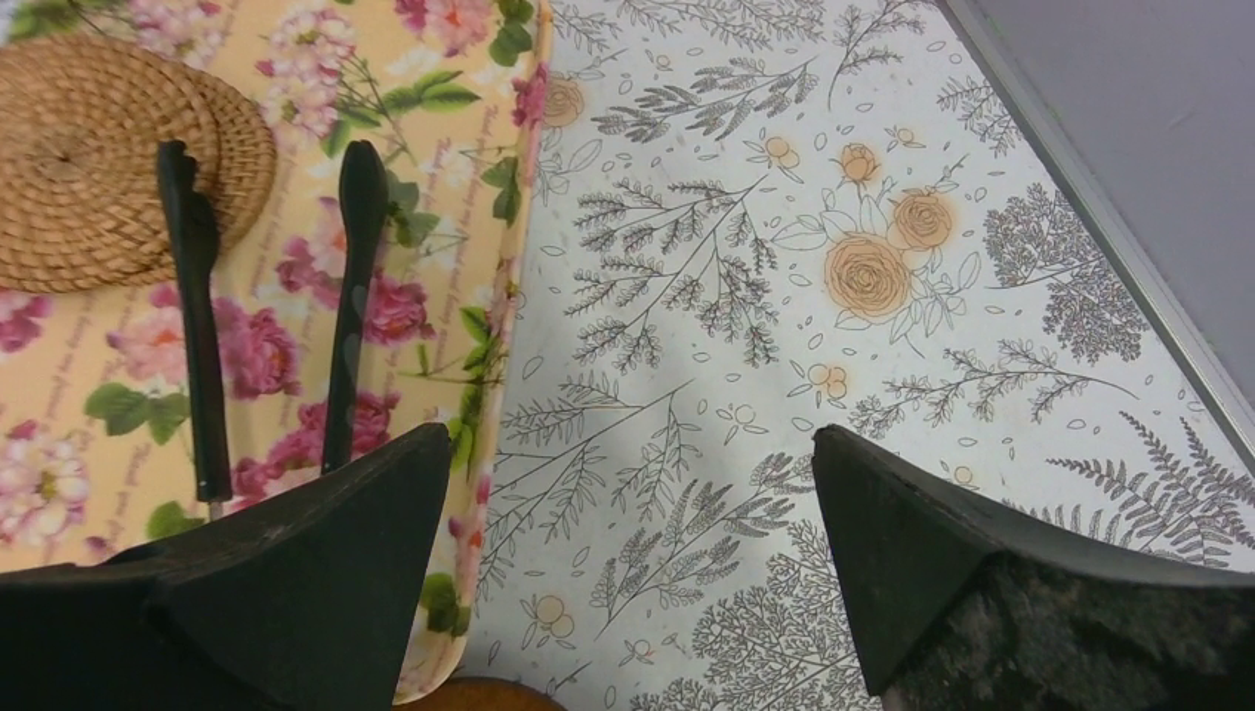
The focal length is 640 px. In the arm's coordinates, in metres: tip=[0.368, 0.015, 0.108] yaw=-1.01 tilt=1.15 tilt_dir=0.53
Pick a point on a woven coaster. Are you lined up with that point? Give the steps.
Woven coaster: pixel (98, 99)
Spot straight below the gripper: (611, 482)
Offset right in the picture ~ -0.201 m
Offset up in the picture ~ 0.142 m
Picture right, in the arm's axes = (cos(yaw), sin(yaw)) = (cos(-1.01), sin(-1.01)) = (0.532, -0.847)
Picture up, in the arm's axes = (-sin(yaw), cos(yaw)) = (0.847, 0.532)
Move = offset right * picture right + offset up * picture up = -0.201 * (0.532, -0.847) + 0.142 * (0.847, 0.532) = (0.013, 0.246) m
Goal = tip + move = (0.368, 0.015) + (0.013, 0.246) = (0.381, 0.261) m
Length of the move = sqrt(0.013**2 + 0.246**2) = 0.246 m
Lined up (within 0.02 m)? 0.246 >= 0.02, so no
